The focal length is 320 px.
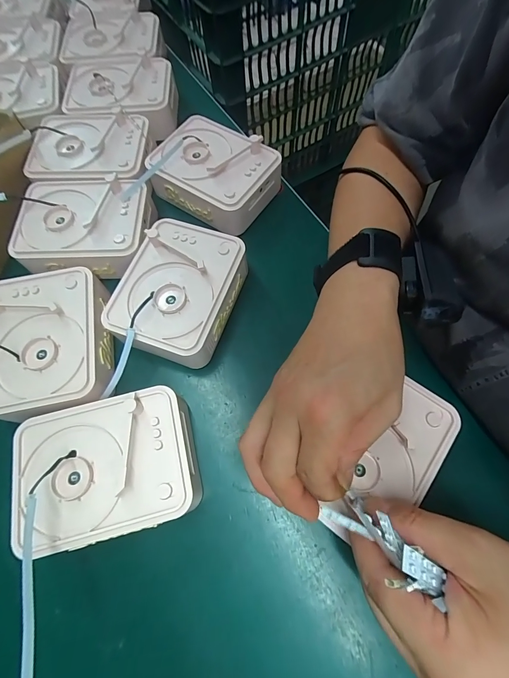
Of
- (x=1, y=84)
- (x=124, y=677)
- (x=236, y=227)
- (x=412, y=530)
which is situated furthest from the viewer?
(x=1, y=84)

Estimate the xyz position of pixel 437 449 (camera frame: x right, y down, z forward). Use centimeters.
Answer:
(13.4, 8.1, 23.4)

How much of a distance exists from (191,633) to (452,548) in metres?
0.195

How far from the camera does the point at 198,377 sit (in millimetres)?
299

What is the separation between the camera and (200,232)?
1.007ft

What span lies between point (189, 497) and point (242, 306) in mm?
185

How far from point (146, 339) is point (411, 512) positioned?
0.740ft

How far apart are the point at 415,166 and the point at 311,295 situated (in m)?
0.150

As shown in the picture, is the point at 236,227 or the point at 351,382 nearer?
the point at 351,382

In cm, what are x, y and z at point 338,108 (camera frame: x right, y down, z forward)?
(18.2, -50.0, 69.0)

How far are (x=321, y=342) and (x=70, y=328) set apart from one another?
0.215 m

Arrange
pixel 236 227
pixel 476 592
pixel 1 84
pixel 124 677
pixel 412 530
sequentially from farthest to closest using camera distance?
pixel 1 84 → pixel 236 227 → pixel 124 677 → pixel 412 530 → pixel 476 592

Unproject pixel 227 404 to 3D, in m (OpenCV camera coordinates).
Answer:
(-0.024, 0.060, 0.291)

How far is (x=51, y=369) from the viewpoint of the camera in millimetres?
262

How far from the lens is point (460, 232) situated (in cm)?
24.3

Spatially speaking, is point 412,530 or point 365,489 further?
point 365,489

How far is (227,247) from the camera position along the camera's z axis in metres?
0.300

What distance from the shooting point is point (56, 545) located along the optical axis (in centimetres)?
21.5

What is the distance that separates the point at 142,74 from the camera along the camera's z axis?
39.3 centimetres

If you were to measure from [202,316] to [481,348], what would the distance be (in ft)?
0.743

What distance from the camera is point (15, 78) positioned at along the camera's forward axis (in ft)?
1.283

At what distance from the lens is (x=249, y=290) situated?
339mm

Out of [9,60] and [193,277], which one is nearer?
[193,277]
